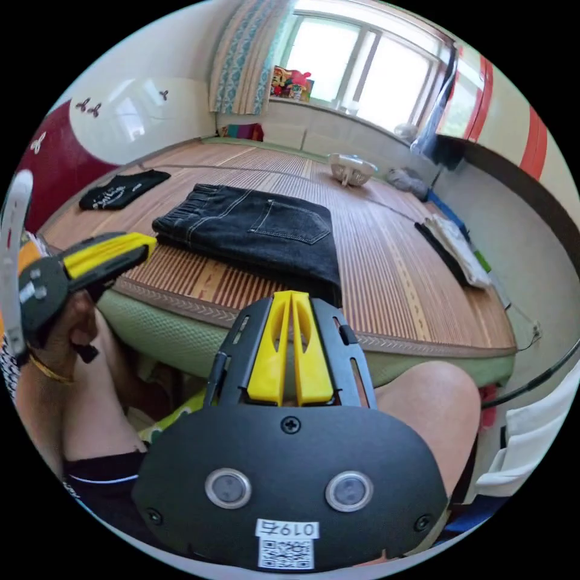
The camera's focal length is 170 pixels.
Tell which is farther away: the spot at 314,147 or the spot at 276,276.
the spot at 314,147
what depth is the spot at 373,197 at
(in centimetres)
103.8 cm
Which is nearer in depth, the spot at 242,184 or the spot at 298,162?
the spot at 242,184
The spot at 297,157 is how far from the camera, in centimetres?
138.3 cm
How far back from the lens is the spot at 349,282, in centimetres?
45.6 cm
